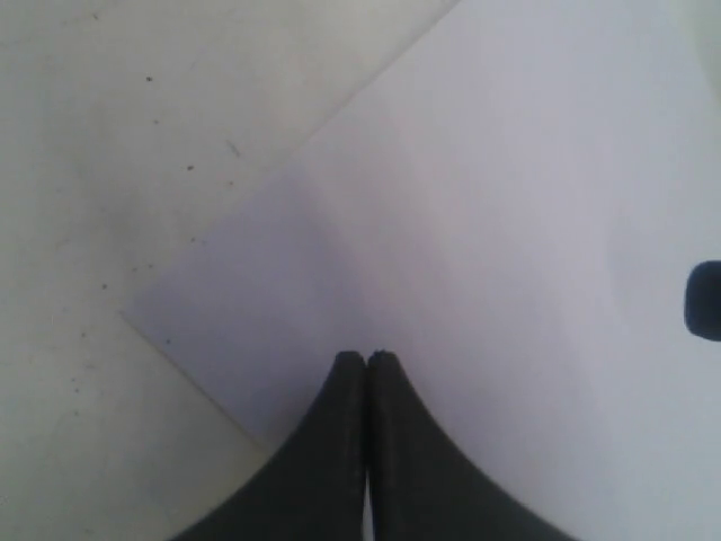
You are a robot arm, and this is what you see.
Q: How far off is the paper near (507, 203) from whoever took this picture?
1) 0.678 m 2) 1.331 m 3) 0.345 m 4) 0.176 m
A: 4)
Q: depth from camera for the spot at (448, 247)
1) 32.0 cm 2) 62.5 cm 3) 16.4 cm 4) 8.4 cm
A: 3)
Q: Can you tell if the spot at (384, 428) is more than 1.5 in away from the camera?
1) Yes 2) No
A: 1)
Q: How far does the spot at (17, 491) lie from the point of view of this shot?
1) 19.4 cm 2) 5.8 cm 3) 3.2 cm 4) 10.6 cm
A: 4)
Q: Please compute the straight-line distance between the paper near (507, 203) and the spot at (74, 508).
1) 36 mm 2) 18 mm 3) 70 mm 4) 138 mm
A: 4)
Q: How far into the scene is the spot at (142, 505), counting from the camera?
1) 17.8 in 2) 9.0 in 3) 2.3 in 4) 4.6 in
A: 4)
